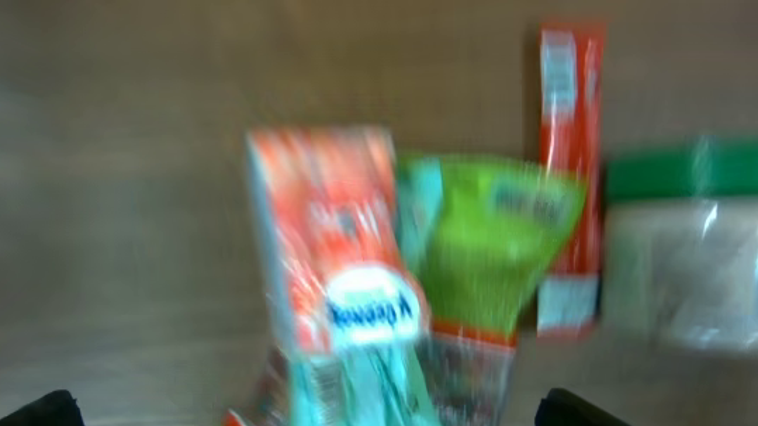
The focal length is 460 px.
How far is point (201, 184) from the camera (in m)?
0.222
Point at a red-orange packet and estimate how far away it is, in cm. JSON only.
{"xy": [571, 42], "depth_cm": 22.4}
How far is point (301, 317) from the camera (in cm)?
16.7
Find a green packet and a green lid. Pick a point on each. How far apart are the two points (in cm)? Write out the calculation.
Green packet: at (490, 213), depth ≈ 21.6 cm
Green lid: at (709, 168), depth ≈ 17.5 cm
Offset in the image plane ≈ 7.1 cm
Depth offset = 21.6 - 17.5 = 4.1 cm
Straight-line distance = sqrt(offset in the image plane^2 + depth offset^2) = sqrt(7.1^2 + 4.1^2) = 8.2 cm
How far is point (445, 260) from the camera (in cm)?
21.9
